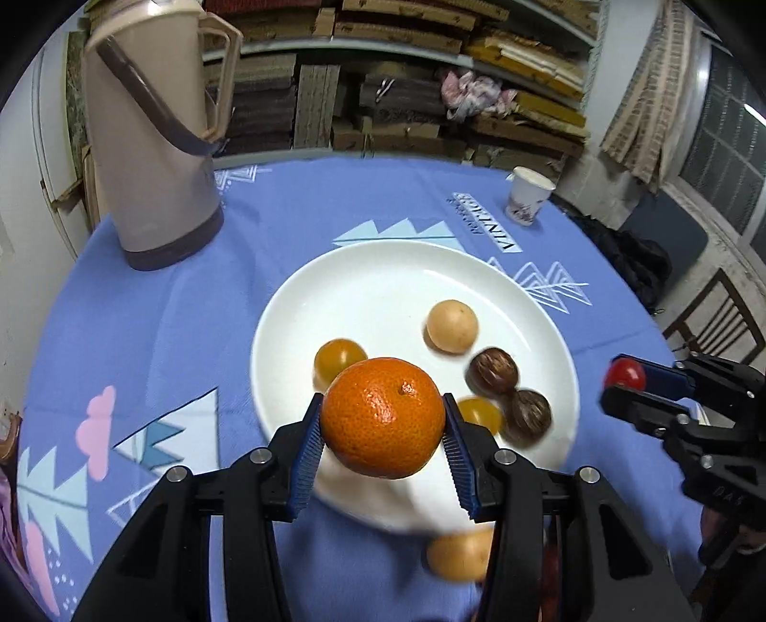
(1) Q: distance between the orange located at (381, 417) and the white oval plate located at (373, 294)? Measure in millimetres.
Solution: 190
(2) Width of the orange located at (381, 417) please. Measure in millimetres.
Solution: 43
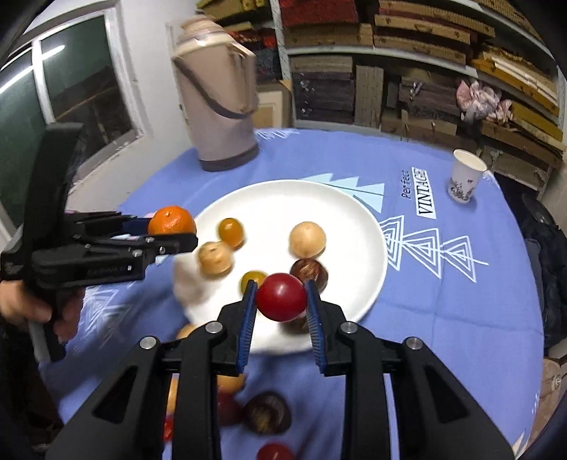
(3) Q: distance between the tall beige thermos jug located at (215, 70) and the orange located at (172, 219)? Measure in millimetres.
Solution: 354
